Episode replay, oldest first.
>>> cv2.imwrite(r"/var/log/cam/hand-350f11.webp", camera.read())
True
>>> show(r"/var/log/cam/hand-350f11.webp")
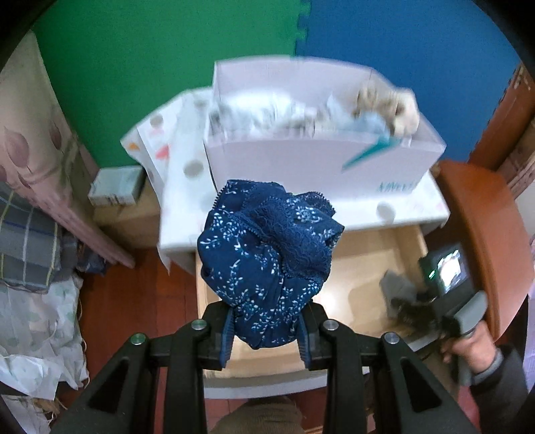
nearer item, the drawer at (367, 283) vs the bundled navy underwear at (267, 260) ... bundled navy underwear
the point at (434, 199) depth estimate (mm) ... 270
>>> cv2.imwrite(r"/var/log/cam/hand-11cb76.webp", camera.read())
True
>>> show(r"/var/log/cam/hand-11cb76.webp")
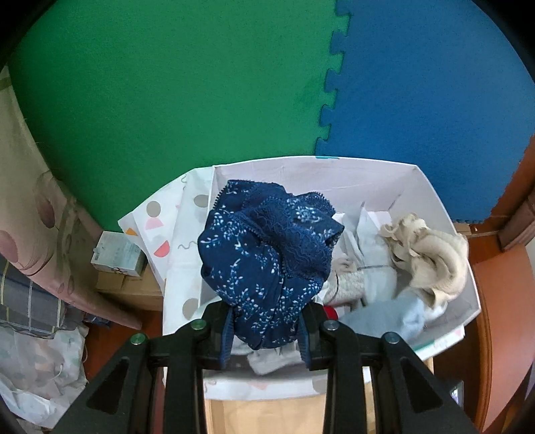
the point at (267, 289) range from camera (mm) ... 88
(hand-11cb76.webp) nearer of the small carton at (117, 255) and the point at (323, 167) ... point at (323, 167)
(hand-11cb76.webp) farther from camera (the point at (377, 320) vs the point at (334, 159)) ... point at (334, 159)
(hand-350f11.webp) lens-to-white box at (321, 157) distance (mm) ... 184
